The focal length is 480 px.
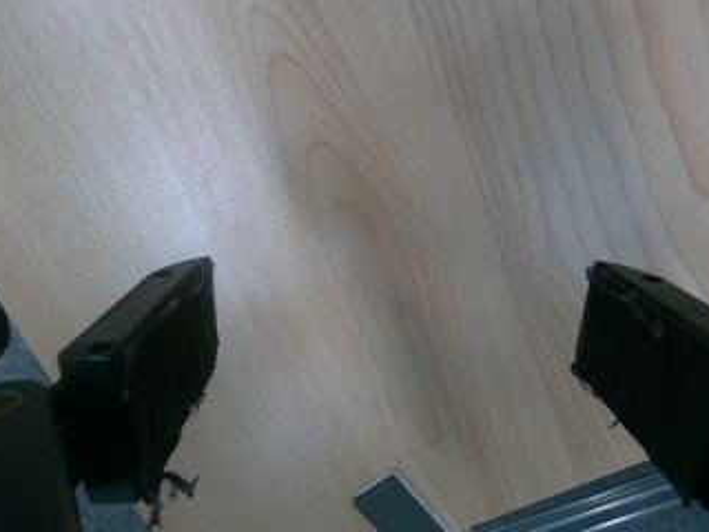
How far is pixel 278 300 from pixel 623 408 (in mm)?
116

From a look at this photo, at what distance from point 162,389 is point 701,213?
0.606 ft

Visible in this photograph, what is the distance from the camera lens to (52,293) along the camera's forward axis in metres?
0.168

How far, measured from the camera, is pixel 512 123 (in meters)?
0.161

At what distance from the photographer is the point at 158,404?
0.243 feet

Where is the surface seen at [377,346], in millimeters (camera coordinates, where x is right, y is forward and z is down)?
(9, 179, 30)

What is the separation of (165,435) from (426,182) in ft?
0.386

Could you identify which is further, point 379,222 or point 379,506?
point 379,506

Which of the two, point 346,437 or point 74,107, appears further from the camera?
point 346,437

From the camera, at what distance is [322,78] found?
0.507 ft

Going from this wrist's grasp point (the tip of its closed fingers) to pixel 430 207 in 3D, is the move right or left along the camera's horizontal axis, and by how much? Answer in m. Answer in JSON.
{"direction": "right", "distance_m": 0.019}

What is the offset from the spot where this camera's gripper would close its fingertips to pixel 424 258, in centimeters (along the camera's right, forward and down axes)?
(1.7, 5.9, -0.9)

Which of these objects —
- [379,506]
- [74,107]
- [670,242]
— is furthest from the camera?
[379,506]

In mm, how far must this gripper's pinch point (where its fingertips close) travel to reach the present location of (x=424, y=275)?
63

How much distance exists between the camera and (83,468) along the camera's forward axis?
6.8cm

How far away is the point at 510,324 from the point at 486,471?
0.063 m

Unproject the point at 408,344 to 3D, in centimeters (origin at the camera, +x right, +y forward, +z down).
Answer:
(2.0, 18.0, 2.9)

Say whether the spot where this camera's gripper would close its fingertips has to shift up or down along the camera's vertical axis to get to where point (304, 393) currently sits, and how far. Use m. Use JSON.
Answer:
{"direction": "down", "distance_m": 0.042}

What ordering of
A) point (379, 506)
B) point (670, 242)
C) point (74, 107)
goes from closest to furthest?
point (74, 107), point (670, 242), point (379, 506)

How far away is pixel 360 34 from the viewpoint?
0.152m

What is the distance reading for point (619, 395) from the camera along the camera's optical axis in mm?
87

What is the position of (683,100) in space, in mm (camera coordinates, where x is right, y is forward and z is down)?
(110, 161, -55)

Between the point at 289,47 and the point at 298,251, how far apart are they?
66mm

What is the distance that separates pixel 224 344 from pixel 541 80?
0.142 meters

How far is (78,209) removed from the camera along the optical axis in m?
0.162

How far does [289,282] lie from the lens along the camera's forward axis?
17.2cm
